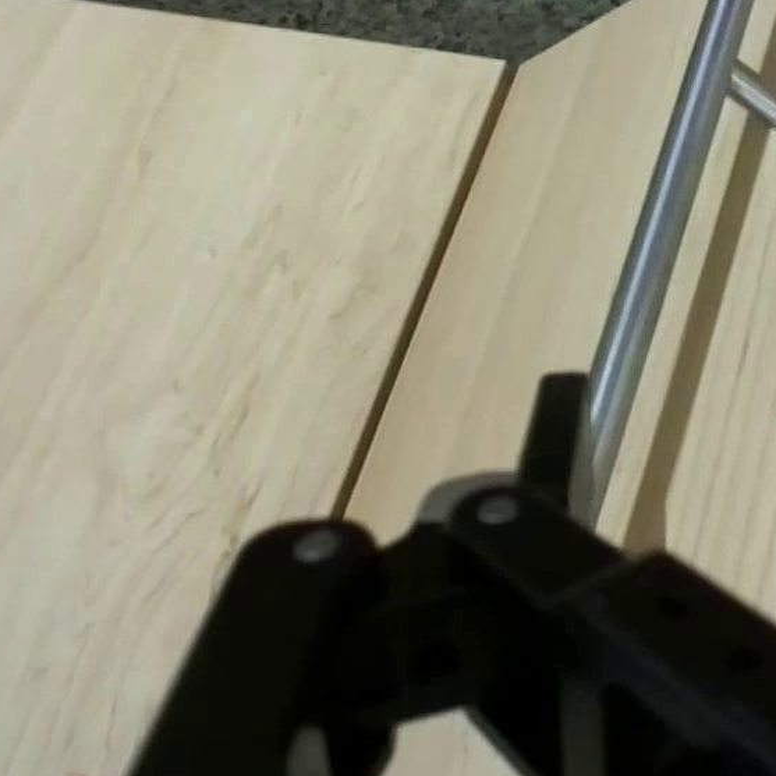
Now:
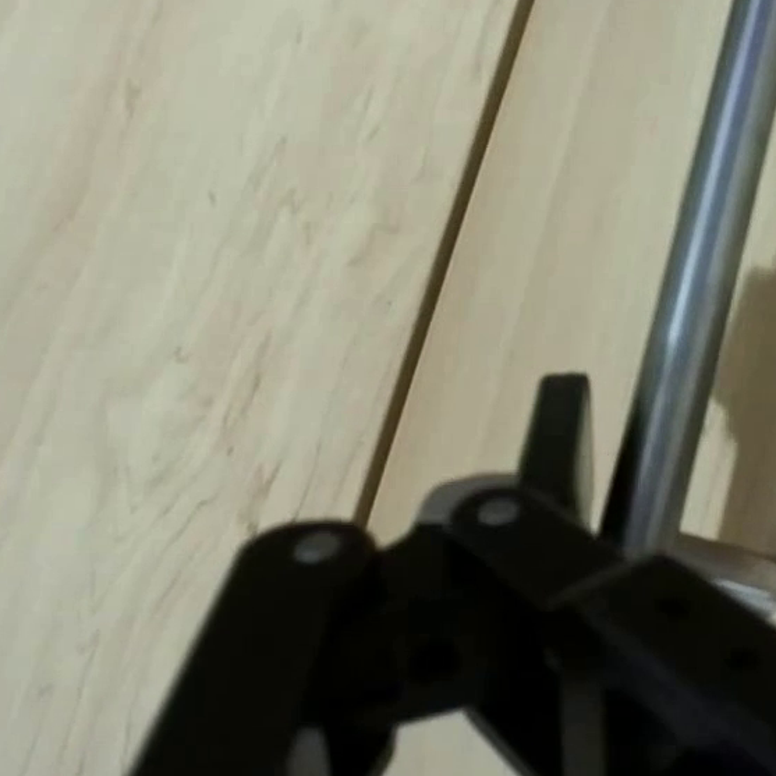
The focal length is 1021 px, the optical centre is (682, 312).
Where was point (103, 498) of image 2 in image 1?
[101, 507]
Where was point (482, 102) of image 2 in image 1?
[454, 187]
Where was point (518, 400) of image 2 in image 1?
[474, 441]
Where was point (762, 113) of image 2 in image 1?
[670, 249]
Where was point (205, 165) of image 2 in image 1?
[208, 223]
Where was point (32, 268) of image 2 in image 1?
[46, 303]
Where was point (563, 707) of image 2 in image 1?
on the gripper
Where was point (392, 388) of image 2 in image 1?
[363, 424]
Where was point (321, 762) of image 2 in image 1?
on the gripper
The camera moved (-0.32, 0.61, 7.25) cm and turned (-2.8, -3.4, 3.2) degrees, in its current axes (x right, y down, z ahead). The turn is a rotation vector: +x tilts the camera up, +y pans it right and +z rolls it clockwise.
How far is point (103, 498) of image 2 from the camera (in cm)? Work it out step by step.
Same point in image 1: (101, 507)
Lens distortion: small
With the camera's turn undone = (101, 507) rotated by (2.8, 3.4, -3.2) degrees = (193, 480)
Disparity in x = 193 − 103 = 90 px
Pixels from centre = 193 − 682 = -489 px
Depth = (focal length × move right − pixels from centre × move ahead) / disparity = (1021 × (-0.32) − (-489) × 7.25) / 90 = (-326.72 − (-3545.25)) / 90 = 3218.53 / 90 = 35.8 cm
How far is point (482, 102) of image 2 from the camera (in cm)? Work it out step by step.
Same point in image 1: (454, 187)
Lens distortion: small
With the camera's turn undone = (454, 187) rotated by (2.8, 3.4, -3.2) degrees = (508, 149)
Disparity in y = 149 − 102 = 47 px
Pixels from centre = 149 − 312 = -163 px
Depth = (focal length × move down − pixels from centre × move ahead) / disparity = (1021 × 0.61 − (-163) × 7.25) / 47 = (622.81 − (-1181.75)) / 47 = 1804.56 / 47 = 38.4 cm
